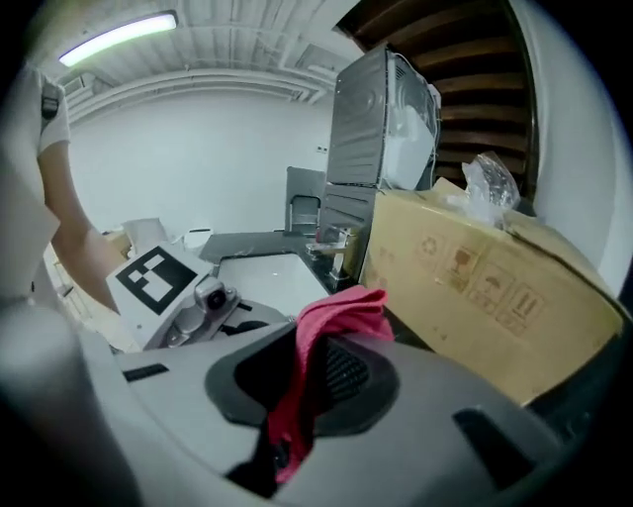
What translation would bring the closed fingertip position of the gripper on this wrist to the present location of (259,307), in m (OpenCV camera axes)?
(-0.045, 0.006, 0.043)

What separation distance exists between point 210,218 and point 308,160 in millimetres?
1785

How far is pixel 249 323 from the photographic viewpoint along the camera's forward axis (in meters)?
0.130

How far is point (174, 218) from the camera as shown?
178.3 cm

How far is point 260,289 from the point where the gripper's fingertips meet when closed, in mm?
324

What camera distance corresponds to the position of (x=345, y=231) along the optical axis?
0.402 meters

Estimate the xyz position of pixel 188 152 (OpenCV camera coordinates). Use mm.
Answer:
(-1694, -1402, 1536)

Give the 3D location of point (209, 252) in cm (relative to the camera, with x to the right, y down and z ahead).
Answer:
(-39.0, 0.0, 52.7)

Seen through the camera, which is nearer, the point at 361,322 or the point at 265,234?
the point at 361,322

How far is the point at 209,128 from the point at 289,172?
4.499 feet

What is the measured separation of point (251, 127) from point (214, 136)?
557 mm

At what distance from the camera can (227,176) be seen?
1.883m

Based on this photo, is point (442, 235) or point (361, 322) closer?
point (361, 322)

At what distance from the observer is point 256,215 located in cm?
225.0

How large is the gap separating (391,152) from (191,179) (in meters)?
2.422

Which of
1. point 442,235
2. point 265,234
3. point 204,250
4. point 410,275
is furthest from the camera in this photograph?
point 265,234

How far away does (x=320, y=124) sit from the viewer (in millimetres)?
2026

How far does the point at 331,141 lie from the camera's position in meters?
0.879

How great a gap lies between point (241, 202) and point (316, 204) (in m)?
1.157

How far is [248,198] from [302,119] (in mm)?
1536

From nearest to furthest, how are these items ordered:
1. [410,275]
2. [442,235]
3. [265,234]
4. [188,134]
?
[442,235] → [410,275] → [265,234] → [188,134]

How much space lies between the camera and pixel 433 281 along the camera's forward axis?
224 millimetres

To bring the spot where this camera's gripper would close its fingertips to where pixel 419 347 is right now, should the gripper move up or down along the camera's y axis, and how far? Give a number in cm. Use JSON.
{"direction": "down", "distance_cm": 14.7}

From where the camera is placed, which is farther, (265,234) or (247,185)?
(247,185)

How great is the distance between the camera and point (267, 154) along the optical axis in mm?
1968

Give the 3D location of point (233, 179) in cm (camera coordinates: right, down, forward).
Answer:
(-108.5, -105.7, 193.1)

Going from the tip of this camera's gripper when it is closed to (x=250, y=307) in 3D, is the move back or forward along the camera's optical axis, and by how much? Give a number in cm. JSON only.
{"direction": "forward", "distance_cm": 3.9}
